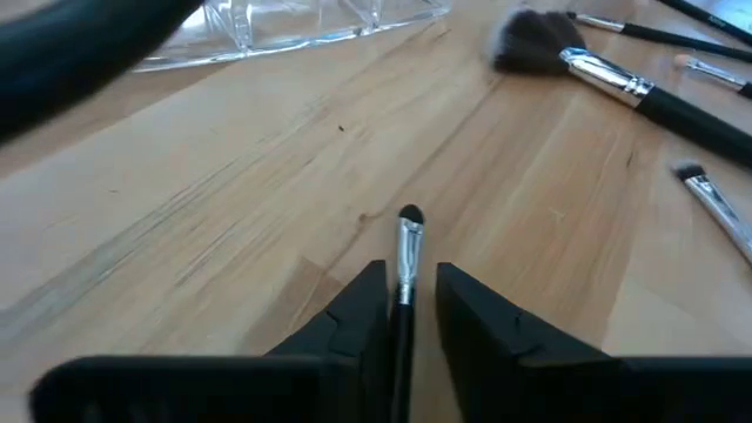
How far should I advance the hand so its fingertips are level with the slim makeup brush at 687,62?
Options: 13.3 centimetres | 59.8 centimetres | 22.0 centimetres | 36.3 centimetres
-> 13.3 centimetres
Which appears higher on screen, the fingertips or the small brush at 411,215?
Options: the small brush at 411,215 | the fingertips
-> the small brush at 411,215
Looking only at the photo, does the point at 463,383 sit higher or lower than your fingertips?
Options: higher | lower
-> lower
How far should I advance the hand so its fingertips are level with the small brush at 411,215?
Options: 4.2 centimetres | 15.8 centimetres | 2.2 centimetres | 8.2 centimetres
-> 2.2 centimetres
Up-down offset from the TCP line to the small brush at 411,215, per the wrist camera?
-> Up: 1.2 centimetres.
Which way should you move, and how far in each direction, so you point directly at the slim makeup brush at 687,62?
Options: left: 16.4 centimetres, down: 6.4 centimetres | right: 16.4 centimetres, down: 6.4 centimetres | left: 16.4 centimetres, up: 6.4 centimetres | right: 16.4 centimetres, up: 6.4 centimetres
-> right: 16.4 centimetres, up: 6.4 centimetres
